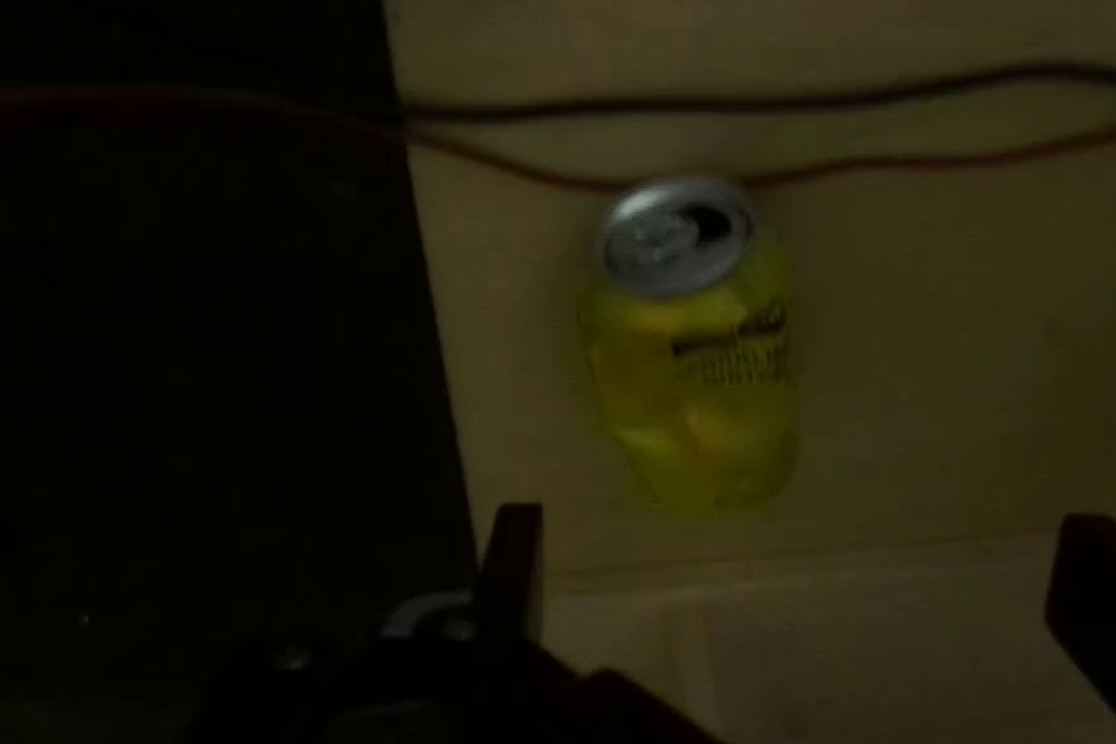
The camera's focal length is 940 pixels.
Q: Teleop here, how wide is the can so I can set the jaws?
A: About 66mm
